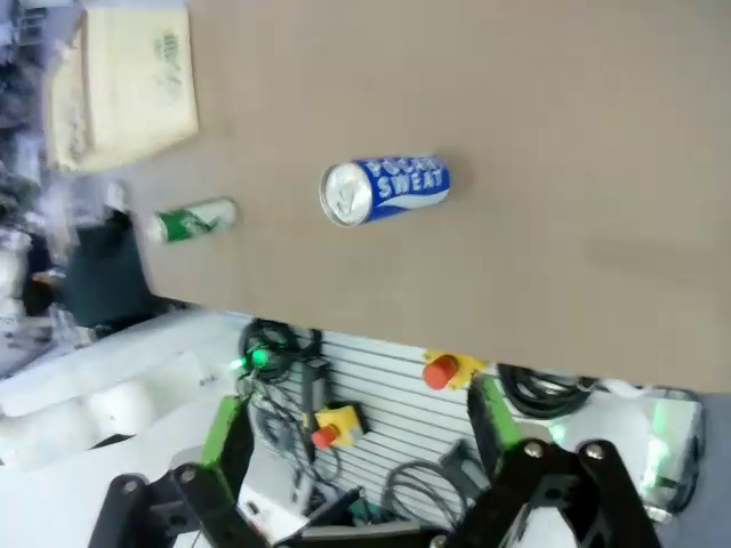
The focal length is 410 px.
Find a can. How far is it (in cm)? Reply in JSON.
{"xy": [363, 191], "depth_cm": 30.2}
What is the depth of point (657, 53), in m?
0.237
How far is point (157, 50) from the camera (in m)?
0.555
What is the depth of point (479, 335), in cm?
42.8
